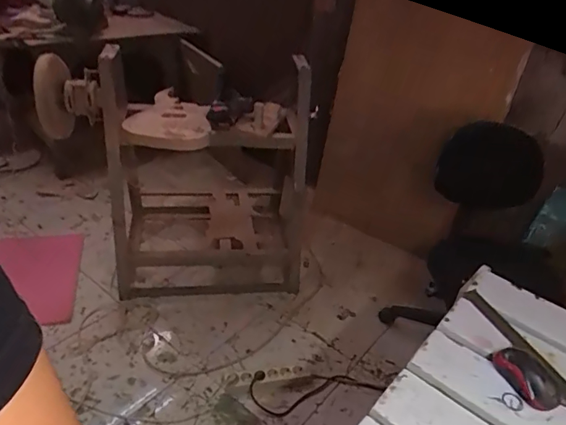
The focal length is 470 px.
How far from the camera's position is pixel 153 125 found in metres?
1.595

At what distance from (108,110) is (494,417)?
56.12 inches

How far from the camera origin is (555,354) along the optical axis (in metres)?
0.702

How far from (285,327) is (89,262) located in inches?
36.19

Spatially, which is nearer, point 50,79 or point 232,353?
point 50,79

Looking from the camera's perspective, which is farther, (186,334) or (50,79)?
(186,334)

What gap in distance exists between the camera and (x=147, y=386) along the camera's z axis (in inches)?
60.07

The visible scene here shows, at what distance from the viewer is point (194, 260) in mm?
1912

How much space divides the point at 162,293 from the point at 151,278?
71 millimetres

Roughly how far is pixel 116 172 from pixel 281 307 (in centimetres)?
78.4

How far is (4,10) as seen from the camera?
2166 mm

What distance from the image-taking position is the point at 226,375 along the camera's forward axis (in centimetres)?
155.3

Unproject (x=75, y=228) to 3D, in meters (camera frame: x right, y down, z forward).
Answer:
(-0.959, 0.073, 2.181)

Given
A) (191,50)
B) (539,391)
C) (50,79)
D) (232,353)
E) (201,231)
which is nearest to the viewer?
(539,391)

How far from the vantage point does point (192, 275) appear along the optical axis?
73.43 inches

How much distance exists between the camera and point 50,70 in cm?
144.0

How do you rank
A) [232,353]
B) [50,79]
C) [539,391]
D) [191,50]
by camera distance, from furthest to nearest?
[191,50] > [232,353] > [50,79] > [539,391]

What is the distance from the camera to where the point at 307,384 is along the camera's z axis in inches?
61.48

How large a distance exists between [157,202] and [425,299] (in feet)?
4.304

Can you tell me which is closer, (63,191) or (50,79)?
(50,79)

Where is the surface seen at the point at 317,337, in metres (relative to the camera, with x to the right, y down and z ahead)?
(0.126, 0.461, 1.738)

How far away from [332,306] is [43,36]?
170.0 centimetres

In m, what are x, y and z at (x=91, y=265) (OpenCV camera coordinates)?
(-0.821, 0.226, 2.018)
